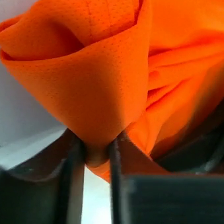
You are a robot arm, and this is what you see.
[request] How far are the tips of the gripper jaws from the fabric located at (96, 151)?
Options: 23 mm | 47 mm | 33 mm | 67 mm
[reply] 33 mm
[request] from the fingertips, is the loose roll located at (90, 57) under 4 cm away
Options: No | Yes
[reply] No
